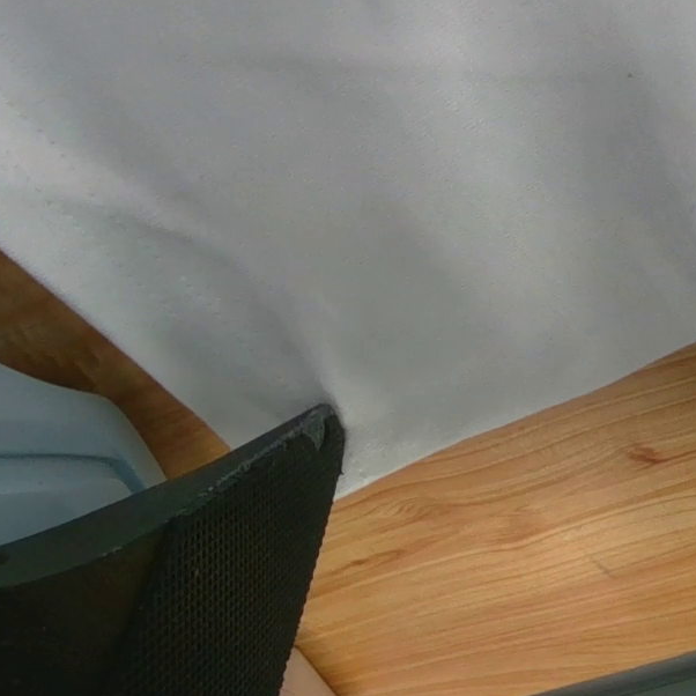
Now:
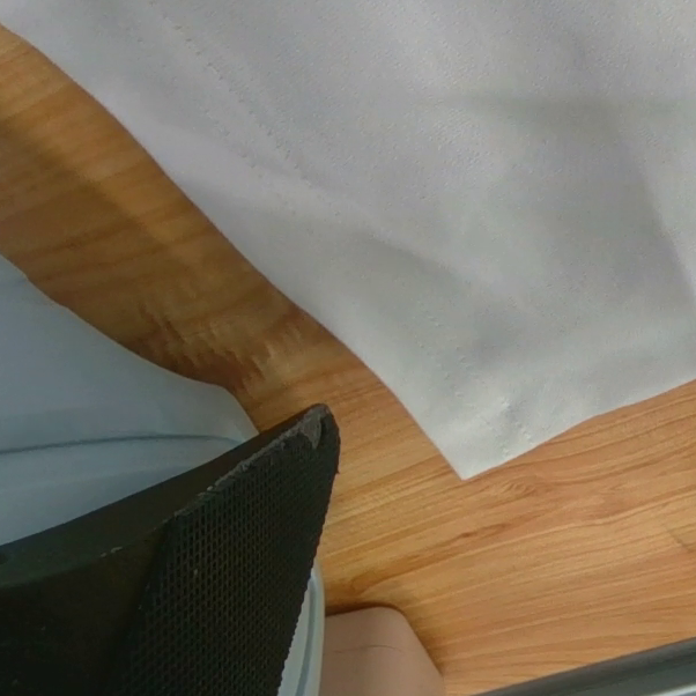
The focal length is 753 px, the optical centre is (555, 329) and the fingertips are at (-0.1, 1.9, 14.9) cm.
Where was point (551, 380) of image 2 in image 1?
[431, 390]
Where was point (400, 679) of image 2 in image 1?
out of view
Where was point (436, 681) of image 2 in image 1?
out of view
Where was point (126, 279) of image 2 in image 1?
out of view
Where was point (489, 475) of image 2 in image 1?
[375, 496]
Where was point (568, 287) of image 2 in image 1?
[436, 281]
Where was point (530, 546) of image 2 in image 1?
[432, 574]
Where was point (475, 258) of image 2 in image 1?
[283, 252]
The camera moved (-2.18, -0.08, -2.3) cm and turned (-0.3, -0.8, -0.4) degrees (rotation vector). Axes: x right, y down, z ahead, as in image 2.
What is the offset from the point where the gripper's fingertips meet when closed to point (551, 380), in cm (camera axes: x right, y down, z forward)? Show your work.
Match in image 1: (431, 390)
Lens distortion: small
With the camera's turn undone = (431, 390) rotated by (0.3, 0.8, 0.4) degrees = (441, 385)
Parallax in x = 441 - 551 = -110 px
Pixels from centre = 441 - 555 = -114 px
Depth = (focal length * move right - pixels from centre * move ahead) / parallax = (753 * (-2.18) - (-114) * (-2.3)) / (-110) = (-1641.54 - 262.2) / (-110) = -1903.74 / (-110) = 17.3 cm
Right of the camera = (x - centre x) * depth / focal length = (551 - 555) * 17.3 / 753 = -0.1 cm
Down from the camera = (y - centre y) * depth / focal length = (380 - 329) * 17.3 / 753 = 1.2 cm
Offset = (right, down, depth) - fingertips = (-0.1, 1.2, 17.3) - (-0.1, 1.9, 14.9) = (0.0, -0.7, 2.4) cm
If I closed now, would that point be between the fingertips? no
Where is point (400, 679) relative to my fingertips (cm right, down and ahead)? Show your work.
Match in image 1: out of view, so can't triangulate
Estimated depth ≈ 21.8 cm
Right of the camera = (x - centre x) * depth / focal length = (400 - 555) * 21.8 / 753 = -4.5 cm
Down from the camera = (y - centre y) * depth / focal length = (679 - 329) * 21.8 / 753 = 10.1 cm
Offset = (right, down, depth) - fingertips = (-4.5, 10.1, 21.8) - (-0.1, 1.9, 14.9) = (-4.4, 8.2, 6.9) cm
If I closed now, would that point be between the fingertips? no
